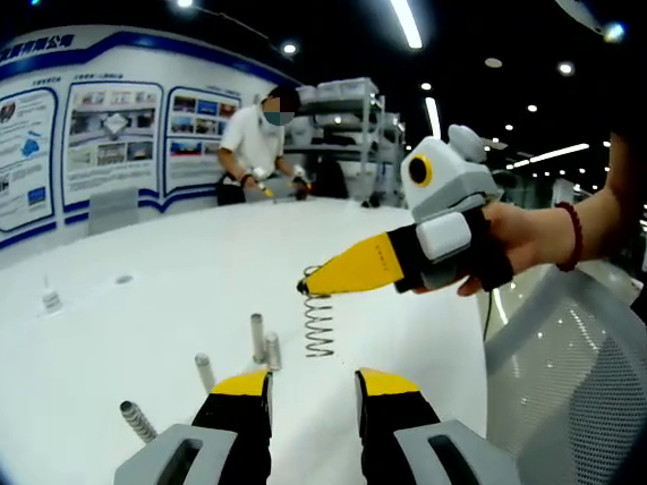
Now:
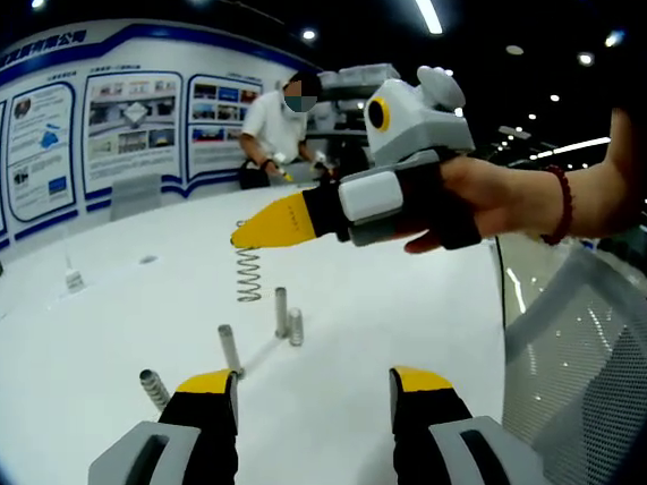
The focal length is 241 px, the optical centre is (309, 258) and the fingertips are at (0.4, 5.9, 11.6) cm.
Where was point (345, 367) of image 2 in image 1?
[323, 390]
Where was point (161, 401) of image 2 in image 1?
[143, 431]
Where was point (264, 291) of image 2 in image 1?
[241, 315]
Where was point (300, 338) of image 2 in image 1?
[278, 363]
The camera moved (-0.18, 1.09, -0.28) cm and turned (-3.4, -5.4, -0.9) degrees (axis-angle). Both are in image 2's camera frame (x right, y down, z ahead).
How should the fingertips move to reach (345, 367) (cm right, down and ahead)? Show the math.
In image 1: (323, 390)
Lens distortion: too large to triangulate
Estimated depth ≈ 21.4 cm
Right of the camera ≈ 3.5 cm
Down from the camera ≈ 10.6 cm
Offset = (right, down, depth) − fingertips = (3.5, 10.6, 21.4) − (0.4, 5.9, 11.6) = (3.1, 4.7, 9.8) cm
Would closing now pinch that exact spot? no
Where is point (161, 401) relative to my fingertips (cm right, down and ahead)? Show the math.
In image 1: (143, 431)
Lens distortion: too large to triangulate
Estimated depth ≈ 12.7 cm
Right of the camera ≈ -10.7 cm
Down from the camera ≈ 10.4 cm
Offset = (right, down, depth) − fingertips = (-10.7, 10.4, 12.7) − (0.4, 5.9, 11.6) = (-11.1, 4.5, 1.1) cm
Would closing now pinch that exact spot? no
